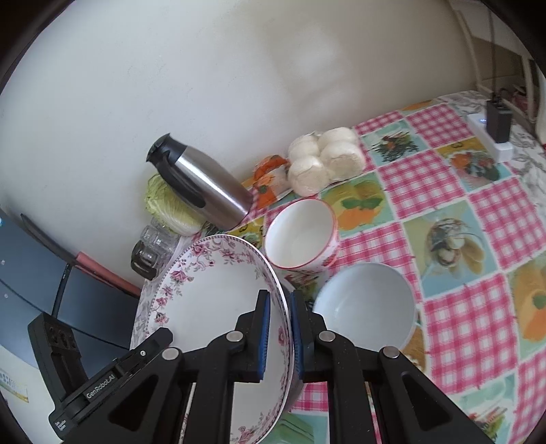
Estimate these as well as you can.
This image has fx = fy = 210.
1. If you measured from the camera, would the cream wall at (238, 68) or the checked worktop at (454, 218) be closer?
the checked worktop
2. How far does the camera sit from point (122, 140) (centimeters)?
48.2 cm
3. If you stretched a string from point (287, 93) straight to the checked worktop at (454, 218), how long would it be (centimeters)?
44.1 cm
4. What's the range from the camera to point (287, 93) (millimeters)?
415 mm
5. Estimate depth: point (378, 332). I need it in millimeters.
196 mm
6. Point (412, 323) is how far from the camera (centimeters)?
15.6 cm
